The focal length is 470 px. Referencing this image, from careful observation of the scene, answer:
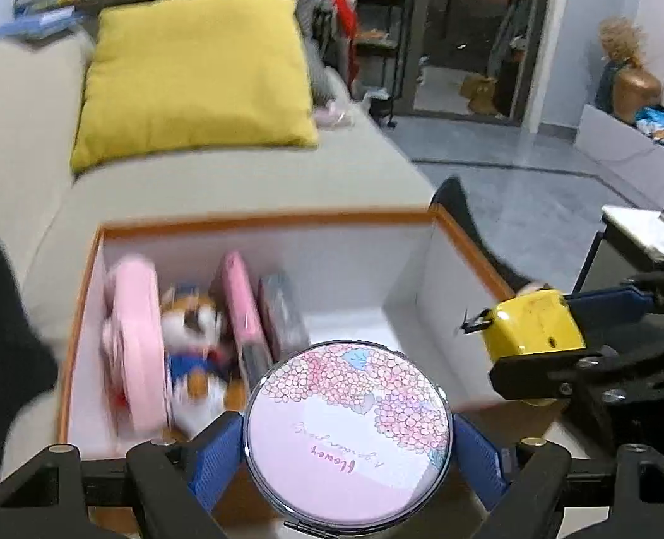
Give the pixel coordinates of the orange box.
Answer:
(248, 224)

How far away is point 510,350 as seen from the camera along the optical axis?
0.183 meters

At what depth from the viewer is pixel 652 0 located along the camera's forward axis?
6.616 ft

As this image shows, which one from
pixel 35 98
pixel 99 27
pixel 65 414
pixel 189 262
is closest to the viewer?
pixel 65 414

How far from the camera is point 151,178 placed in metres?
0.696

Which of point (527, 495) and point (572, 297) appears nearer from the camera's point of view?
point (527, 495)

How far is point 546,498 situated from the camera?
0.071 meters

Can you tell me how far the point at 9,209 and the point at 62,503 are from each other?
58.0cm

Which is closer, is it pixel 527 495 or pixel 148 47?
pixel 527 495

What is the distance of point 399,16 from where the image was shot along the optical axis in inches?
86.72

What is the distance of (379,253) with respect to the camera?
0.426 metres

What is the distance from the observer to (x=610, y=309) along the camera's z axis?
19.6cm

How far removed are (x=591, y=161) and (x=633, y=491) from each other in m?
2.872

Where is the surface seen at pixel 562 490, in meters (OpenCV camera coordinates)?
(0.044, 0.042, 0.076)

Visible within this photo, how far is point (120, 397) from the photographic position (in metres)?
0.309

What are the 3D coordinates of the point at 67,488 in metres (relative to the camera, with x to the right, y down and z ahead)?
(-0.050, 0.039, 0.071)

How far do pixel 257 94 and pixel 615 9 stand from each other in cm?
274.2

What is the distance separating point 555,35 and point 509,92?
599 mm
